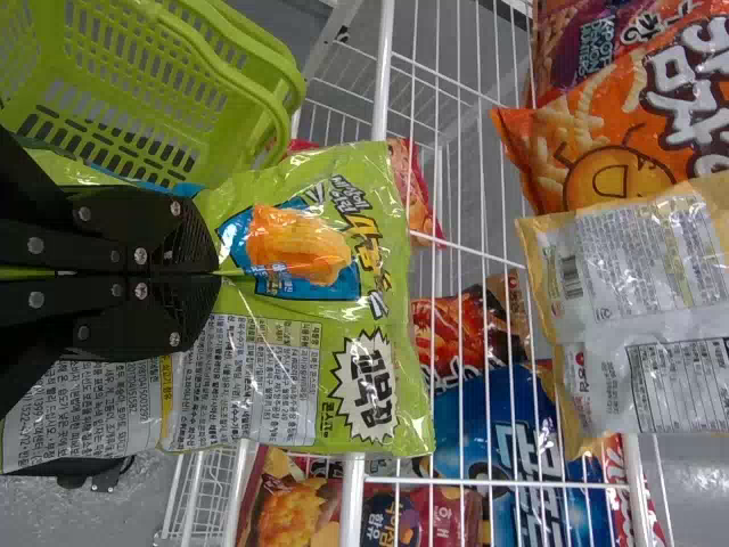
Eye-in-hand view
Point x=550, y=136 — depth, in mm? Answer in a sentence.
Measured from the camera, point x=550, y=136 is 372mm away.
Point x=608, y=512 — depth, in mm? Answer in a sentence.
Measured from the camera, point x=608, y=512 is 345mm away.
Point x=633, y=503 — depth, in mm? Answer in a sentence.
Measured from the camera, point x=633, y=503 is 344mm away.
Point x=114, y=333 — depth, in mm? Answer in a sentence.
Measured from the camera, point x=114, y=333 is 122mm away.
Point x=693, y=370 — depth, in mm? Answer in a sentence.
Measured from the camera, point x=693, y=370 is 272mm away.
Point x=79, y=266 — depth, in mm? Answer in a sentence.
Measured from the camera, point x=79, y=266 is 108mm away.
